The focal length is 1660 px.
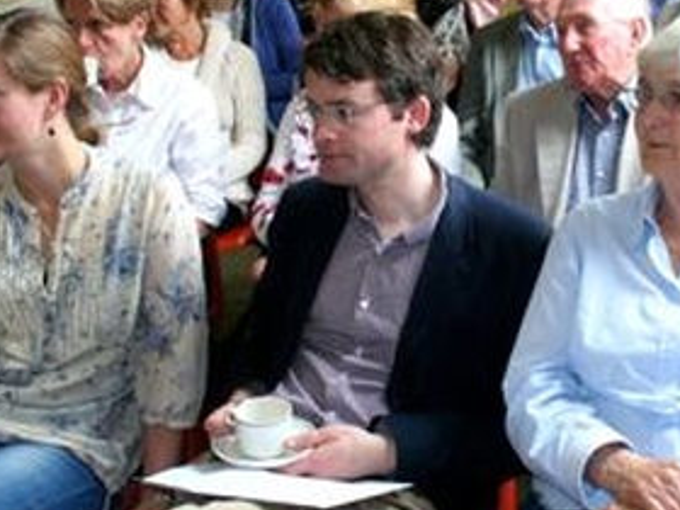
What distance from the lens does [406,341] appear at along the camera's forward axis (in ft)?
7.98

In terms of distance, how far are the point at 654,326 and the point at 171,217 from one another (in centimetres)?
83

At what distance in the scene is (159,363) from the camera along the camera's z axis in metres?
2.67

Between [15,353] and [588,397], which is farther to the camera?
[15,353]

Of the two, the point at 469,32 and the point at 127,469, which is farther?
the point at 469,32

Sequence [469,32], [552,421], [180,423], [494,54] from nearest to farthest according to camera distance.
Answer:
[552,421] < [180,423] < [494,54] < [469,32]

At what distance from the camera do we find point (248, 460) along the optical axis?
2.35 meters

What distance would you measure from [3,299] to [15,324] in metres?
0.05

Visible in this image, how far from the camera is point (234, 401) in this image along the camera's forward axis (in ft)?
8.25

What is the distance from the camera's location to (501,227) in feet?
8.05

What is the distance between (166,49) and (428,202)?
197 cm

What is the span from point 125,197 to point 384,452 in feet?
2.09

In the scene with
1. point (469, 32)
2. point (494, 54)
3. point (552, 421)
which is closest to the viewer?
point (552, 421)

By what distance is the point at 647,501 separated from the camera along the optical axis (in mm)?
2089

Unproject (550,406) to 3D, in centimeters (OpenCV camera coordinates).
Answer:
(28, 21, 225)

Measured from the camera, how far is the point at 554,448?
2.20 metres

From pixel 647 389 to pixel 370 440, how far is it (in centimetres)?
40

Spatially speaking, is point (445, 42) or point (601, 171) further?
point (445, 42)

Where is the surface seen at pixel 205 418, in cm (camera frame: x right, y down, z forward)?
(-21, 26, 269)

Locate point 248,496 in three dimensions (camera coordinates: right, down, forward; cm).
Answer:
(-12, 32, 226)

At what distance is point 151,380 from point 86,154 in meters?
0.38

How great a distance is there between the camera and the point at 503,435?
7.98 ft

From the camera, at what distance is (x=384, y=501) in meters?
2.34
